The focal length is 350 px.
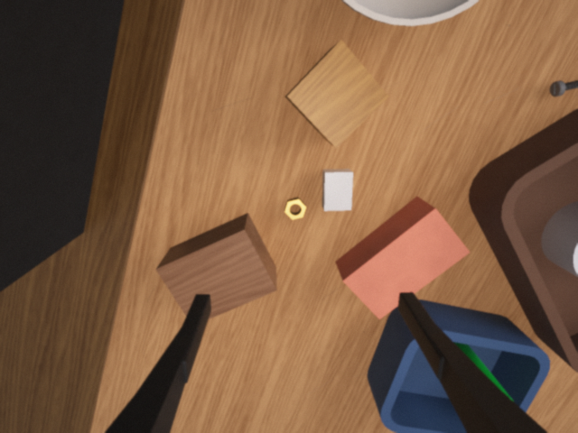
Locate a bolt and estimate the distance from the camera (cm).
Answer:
[562, 87], 21.7 cm

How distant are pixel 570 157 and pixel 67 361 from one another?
1.382 meters

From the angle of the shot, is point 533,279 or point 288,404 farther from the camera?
point 288,404

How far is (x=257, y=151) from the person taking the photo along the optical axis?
0.230m

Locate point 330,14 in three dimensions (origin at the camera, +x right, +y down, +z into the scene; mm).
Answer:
(24, -119, 207)

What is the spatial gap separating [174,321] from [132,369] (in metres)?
0.057

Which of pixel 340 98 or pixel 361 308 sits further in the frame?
pixel 361 308

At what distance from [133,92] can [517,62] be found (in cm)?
89.1

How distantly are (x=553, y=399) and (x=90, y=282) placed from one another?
111.5cm

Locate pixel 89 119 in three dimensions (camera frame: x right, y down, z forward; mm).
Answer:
(-475, -232, 841)

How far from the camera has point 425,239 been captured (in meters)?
0.224

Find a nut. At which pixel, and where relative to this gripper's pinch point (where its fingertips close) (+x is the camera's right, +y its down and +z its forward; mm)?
(299, 212), offset (0, -38, 96)

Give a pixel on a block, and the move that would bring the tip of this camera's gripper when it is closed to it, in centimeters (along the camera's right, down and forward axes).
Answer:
[220,267], offset (-4.9, -0.3, 7.4)

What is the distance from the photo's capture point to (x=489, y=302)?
27.6 centimetres

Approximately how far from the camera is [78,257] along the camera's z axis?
1030mm

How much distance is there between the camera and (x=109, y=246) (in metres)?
1.024

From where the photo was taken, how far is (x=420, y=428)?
0.263 metres

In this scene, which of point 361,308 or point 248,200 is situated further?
point 361,308

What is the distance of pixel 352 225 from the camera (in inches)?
9.83

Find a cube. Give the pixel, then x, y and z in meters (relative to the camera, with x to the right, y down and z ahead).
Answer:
(337, 95), at (0.025, -0.064, 0.185)

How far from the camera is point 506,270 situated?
0.259 meters

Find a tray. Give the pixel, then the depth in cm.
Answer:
(423, 386), 29.6 cm
